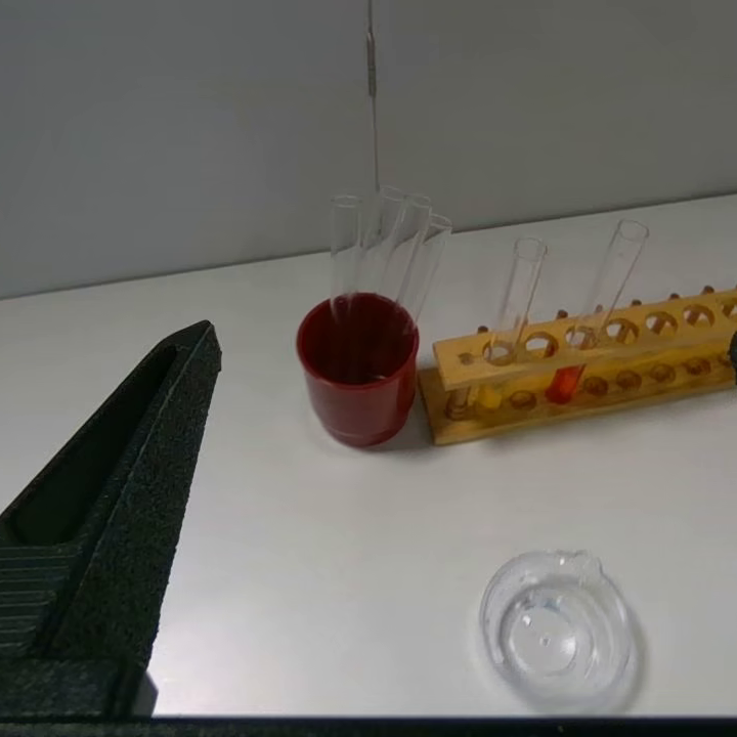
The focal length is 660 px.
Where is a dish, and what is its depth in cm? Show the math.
Location: (561, 640)
Edge pixels: (480, 632), (636, 632)
Size in the image = 636 - 480 = 156 px
Physical size ~ 10.1 cm
Depth = focal length * physical size / size in the image = 660 * 10.1 / 156 = 42.7 cm
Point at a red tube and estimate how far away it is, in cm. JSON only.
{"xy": [567, 381], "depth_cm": 49.3}
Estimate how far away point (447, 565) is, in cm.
45.4
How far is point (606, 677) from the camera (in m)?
0.409
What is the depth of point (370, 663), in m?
0.416
